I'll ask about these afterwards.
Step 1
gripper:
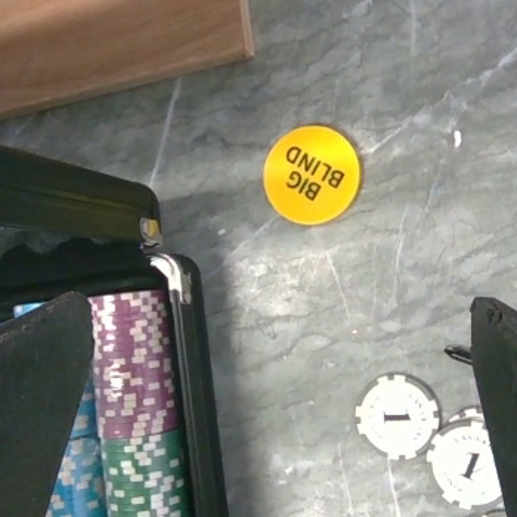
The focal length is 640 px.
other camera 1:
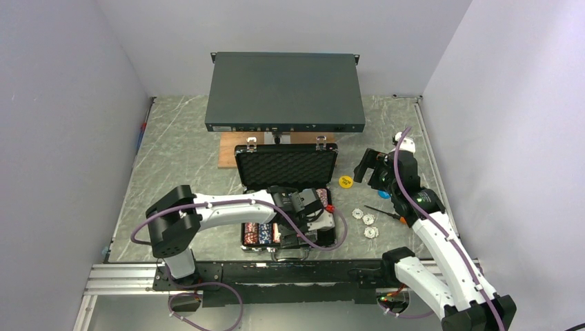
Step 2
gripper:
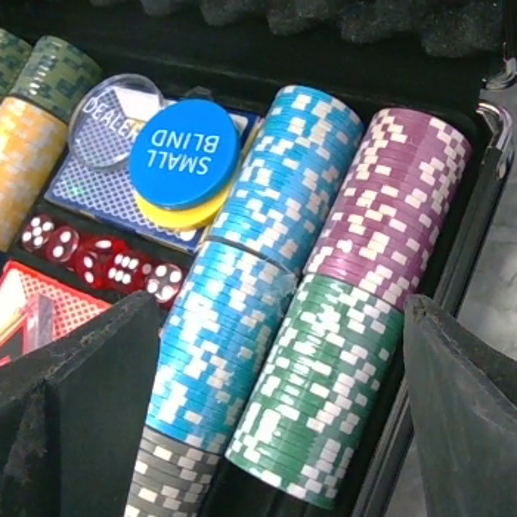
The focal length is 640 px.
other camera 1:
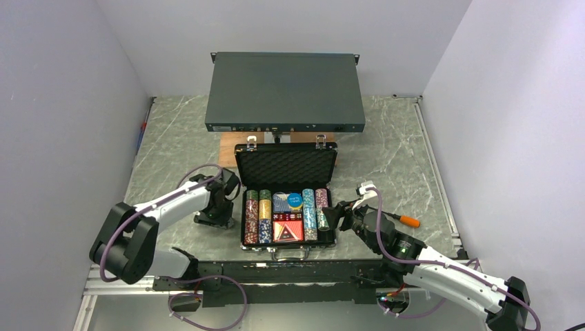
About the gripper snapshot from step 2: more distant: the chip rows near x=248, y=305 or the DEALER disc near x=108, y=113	the DEALER disc
